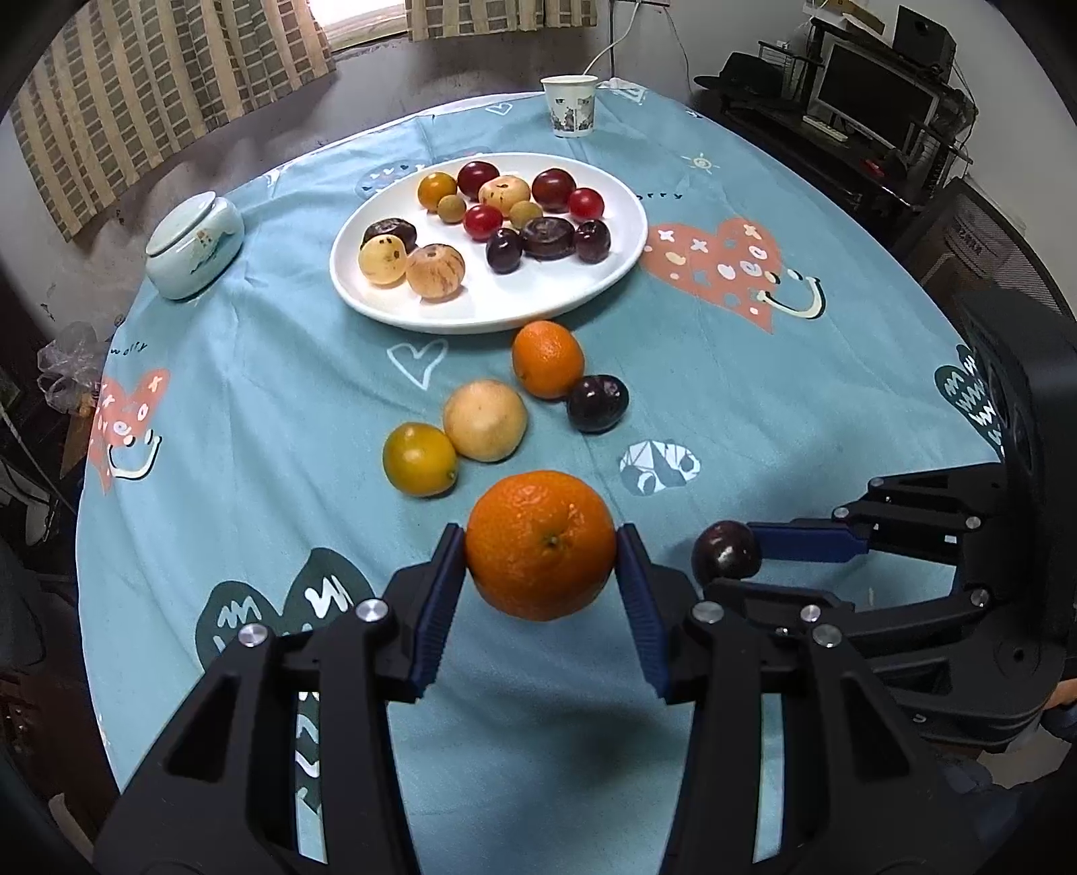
What's the grasp width for the yellow citrus? In mm, please. Leave out the unit.
40

Is the paper cup nearer to the camera than the yellow citrus, or the other way round?
yellow citrus

